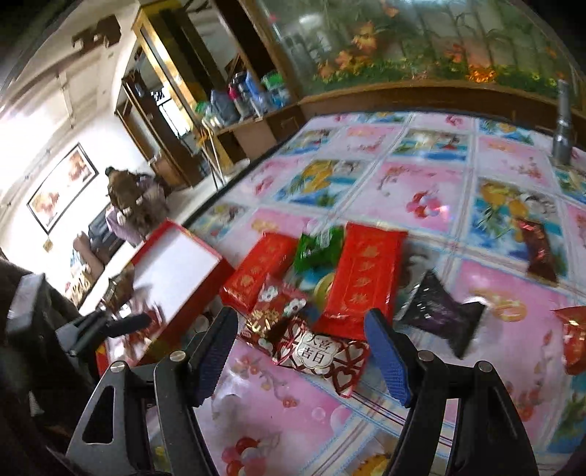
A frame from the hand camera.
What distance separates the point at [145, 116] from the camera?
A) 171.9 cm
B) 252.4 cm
B
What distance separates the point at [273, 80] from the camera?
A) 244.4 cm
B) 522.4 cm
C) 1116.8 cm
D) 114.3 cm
D
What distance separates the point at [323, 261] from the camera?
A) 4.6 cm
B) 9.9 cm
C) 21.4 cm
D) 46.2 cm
C
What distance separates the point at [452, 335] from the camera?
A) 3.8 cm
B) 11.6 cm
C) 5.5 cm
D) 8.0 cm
B
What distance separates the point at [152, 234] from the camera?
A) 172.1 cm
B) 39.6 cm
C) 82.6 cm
B
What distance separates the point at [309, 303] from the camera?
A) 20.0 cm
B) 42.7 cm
A
